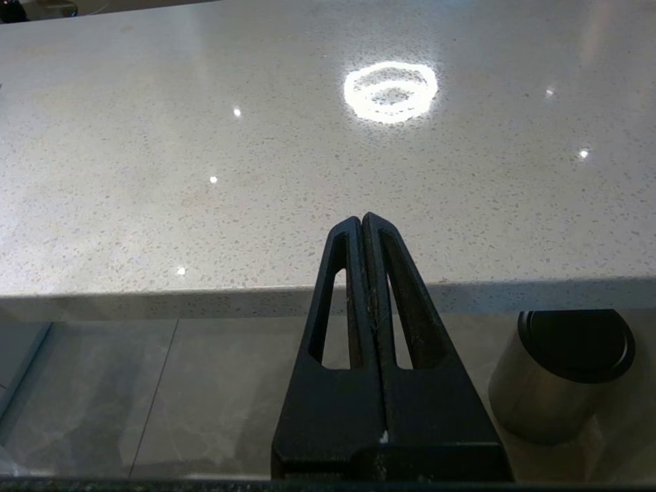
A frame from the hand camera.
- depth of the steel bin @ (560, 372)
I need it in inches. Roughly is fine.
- 31 in
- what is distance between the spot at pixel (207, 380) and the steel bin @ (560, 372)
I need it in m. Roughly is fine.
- 0.84 m
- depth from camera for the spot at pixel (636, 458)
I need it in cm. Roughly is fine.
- 85 cm
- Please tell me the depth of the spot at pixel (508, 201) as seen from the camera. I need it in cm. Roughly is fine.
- 34 cm
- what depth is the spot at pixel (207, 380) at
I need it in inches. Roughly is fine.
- 46 in
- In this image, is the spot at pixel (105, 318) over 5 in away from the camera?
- yes
